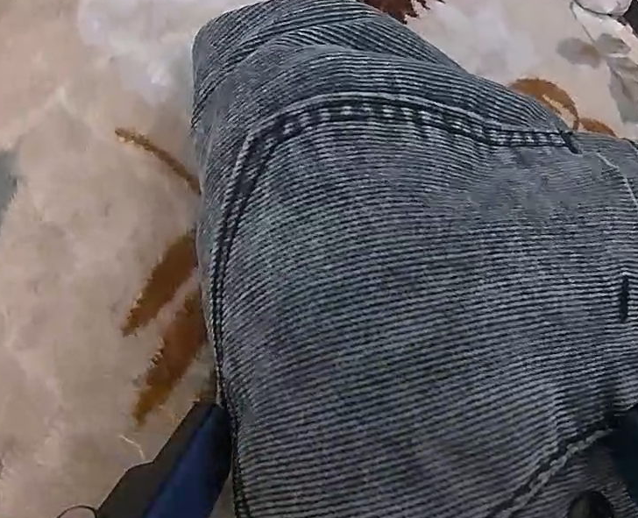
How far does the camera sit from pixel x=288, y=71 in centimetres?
11.7
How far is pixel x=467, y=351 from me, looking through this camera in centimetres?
9.1
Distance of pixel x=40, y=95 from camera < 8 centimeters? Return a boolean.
false
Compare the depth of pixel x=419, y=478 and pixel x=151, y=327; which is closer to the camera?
pixel x=419, y=478
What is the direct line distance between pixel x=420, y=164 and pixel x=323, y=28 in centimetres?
5.1
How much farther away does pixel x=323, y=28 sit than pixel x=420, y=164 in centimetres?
2.3
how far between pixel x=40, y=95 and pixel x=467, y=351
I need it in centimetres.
14.5
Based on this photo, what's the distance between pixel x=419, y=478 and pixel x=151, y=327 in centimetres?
8.2
